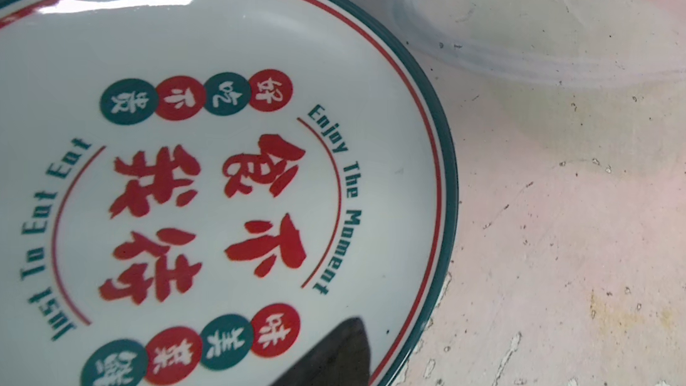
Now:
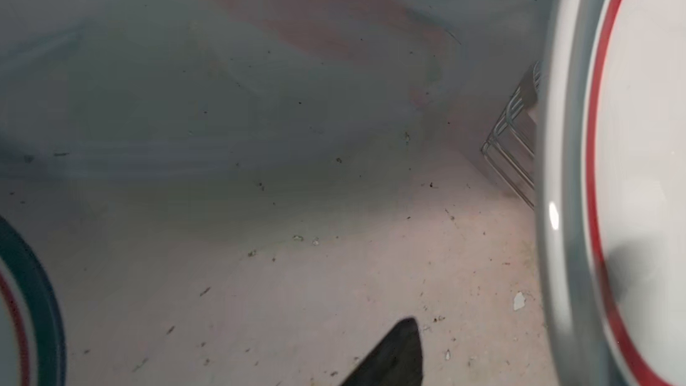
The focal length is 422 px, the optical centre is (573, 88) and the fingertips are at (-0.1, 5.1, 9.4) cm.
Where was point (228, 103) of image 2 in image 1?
[559, 25]
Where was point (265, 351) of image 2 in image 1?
[563, 251]
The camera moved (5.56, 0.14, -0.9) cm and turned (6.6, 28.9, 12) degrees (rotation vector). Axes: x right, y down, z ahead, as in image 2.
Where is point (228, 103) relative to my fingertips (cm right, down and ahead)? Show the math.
Same point in image 1: (559, 25)
Lens distortion: small
With the camera's turn undone = (559, 25) rotated by (-6.6, -28.9, -12) degrees = (314, 98)
Shift in x = 314 − 228 = 86 px
Pixels from centre = 314 − 573 = -259 px
Depth = (focal length × move right − pixels from centre × move ahead) ÷ shift = (422 × 5.56 − (-259) × (-0.9)) ÷ 86 = (2346.32 − 233.1) ÷ 86 = 2113.22 ÷ 86 = 24.6 cm
Right of the camera ≈ -20.0 cm
Down from the camera ≈ 0.7 cm
Offset = (right, down, depth) − fingertips = (-20.0, 0.7, 24.6) − (-0.1, 5.1, 9.4) = (-19.9, -4.4, 15.2) cm
Between the fingers? no
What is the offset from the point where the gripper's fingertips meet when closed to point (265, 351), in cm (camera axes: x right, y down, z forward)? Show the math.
Same point in image 1: (563, 251)
Lens distortion: small
With the camera's turn undone = (563, 251) rotated by (-6.6, -28.9, -12) degrees = (371, 361)
Shift in x = 371 − 265 = 106 px
Pixels from centre = 371 − 573 = -202 px
Depth = (focal length × move right − pixels from centre × move ahead) ÷ shift = (422 × 5.56 − (-202) × (-0.9)) ÷ 106 = (2346.32 − 181.8) ÷ 106 = 2164.52 ÷ 106 = 20.4 cm
Right of the camera ≈ -14.8 cm
Down from the camera ≈ 11.8 cm
Offset = (right, down, depth) − fingertips = (-14.8, 11.8, 20.4) − (-0.1, 5.1, 9.4) = (-14.7, 6.7, 11.0) cm
Between the fingers? no
